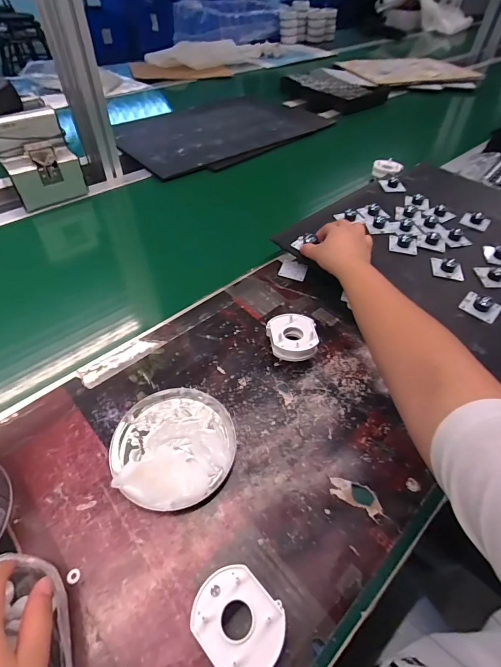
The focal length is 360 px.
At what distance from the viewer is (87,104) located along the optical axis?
0.685 metres

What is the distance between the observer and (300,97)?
4.034 feet

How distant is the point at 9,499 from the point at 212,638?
0.229 metres

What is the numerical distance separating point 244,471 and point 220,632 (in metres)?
0.131

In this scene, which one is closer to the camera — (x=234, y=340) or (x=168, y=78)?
(x=234, y=340)

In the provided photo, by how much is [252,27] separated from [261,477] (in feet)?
6.892

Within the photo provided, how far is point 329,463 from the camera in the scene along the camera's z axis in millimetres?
383

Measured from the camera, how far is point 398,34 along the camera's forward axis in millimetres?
2127

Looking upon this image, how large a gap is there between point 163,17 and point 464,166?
2.152 m

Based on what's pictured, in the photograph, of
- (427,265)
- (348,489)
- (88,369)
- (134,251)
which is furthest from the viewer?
(134,251)

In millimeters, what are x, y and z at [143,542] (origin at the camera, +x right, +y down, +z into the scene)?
(-98, 192, 333)

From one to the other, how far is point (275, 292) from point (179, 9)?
2.029m

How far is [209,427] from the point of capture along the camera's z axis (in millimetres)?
403

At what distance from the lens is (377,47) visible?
7.238ft

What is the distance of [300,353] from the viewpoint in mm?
442

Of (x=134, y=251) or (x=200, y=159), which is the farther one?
(x=134, y=251)

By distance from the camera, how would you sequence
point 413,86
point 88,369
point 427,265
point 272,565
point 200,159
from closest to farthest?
point 272,565 → point 88,369 → point 427,265 → point 200,159 → point 413,86

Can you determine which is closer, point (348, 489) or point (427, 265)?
point (348, 489)

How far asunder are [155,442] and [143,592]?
131 mm

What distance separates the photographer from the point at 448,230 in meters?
0.597

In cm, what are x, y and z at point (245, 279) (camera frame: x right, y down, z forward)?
(-0.8, -8.6, 56.3)

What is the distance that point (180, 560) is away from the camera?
32.5 centimetres

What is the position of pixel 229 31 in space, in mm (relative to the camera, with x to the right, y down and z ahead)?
(-106, -1502, 1717)
